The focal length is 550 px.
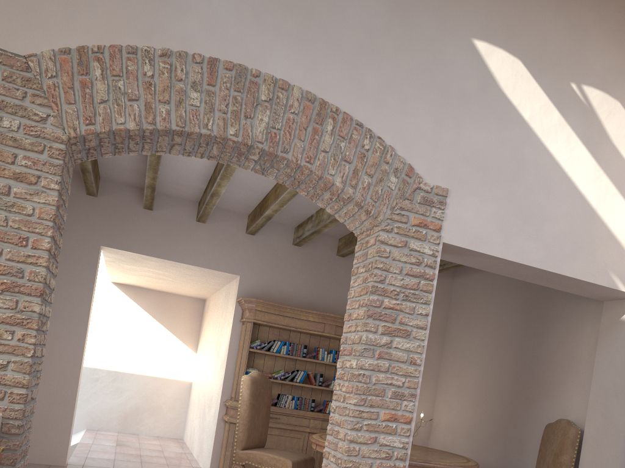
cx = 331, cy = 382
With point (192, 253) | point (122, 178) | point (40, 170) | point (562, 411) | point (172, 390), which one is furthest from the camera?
point (172, 390)

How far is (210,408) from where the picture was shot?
661cm

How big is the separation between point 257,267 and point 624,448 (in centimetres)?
399

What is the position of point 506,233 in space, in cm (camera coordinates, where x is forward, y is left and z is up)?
(374, -119, 101)

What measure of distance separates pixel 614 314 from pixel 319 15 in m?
3.08

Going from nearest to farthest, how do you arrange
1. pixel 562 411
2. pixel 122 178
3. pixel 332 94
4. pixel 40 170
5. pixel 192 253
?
pixel 40 170, pixel 332 94, pixel 562 411, pixel 122 178, pixel 192 253

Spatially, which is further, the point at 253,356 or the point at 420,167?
the point at 253,356

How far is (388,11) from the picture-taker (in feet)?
11.1

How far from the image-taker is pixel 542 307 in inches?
211

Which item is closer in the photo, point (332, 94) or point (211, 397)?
point (332, 94)

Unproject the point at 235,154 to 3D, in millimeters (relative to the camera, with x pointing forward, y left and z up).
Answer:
(3275, 564, 1347)

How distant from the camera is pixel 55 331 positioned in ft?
17.8

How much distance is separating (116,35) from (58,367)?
3467 millimetres

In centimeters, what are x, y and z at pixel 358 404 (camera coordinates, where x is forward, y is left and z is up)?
(341, -17, -14)

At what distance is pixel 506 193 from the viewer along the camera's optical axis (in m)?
3.72

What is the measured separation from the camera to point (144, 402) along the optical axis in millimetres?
8536

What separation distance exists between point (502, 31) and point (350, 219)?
161 cm

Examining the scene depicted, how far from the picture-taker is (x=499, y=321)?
597 cm

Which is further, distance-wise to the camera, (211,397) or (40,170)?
(211,397)

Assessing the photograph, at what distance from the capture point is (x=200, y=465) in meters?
6.66

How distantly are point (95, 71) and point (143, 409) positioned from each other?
6297mm

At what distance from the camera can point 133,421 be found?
8499mm

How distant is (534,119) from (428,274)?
137cm
